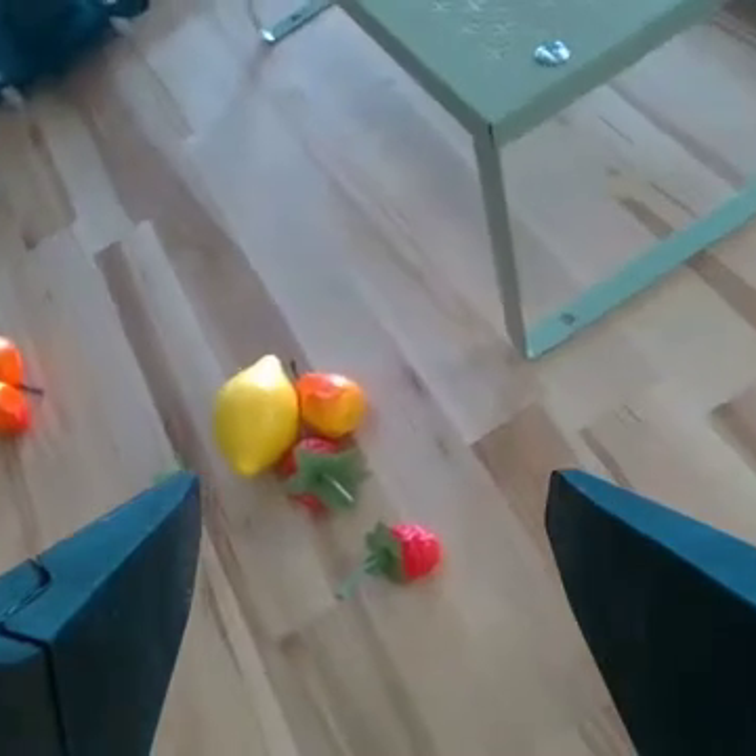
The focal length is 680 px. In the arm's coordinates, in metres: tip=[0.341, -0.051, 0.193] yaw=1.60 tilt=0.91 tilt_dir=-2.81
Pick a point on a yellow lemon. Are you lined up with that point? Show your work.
Yellow lemon: pixel (255, 400)
Spot straight below the gripper: (525, 641)
Error right in the image ≈ -0.105 m
Error up in the image ≈ 0.108 m
Image right, in the arm's axes = (cos(yaw), sin(yaw)) = (cos(1.60), sin(1.60)) = (-0.029, 1.000)
Image up, in the arm's axes = (-sin(yaw), cos(yaw)) = (-1.000, -0.029)
Move = error right · image right + error up · image up = -0.105 · (-0.029, 1.000) + 0.108 · (-1.000, -0.029) = (-0.105, -0.108) m
Target = tip + move = (0.341, -0.051) + (-0.105, -0.108) = (0.236, -0.159) m
Length of the move = √((-0.105)² + (-0.108)²) = 0.151 m
Lined up (within 0.02 m)? 0.151 ≥ 0.02, so no
